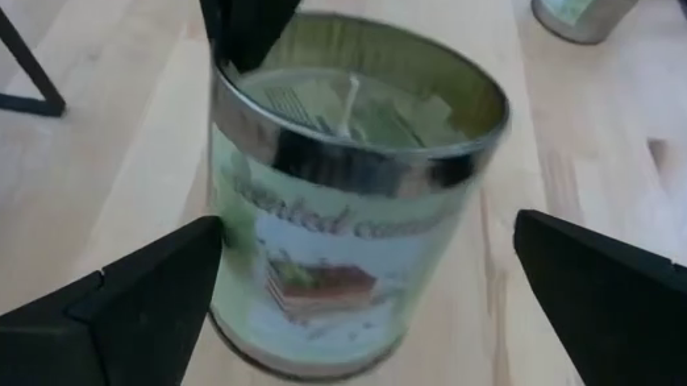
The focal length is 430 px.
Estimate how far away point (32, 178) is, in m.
0.26
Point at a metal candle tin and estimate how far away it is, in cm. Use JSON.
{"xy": [338, 206], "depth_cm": 8.8}
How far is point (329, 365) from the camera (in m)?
0.12
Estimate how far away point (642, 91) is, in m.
0.36
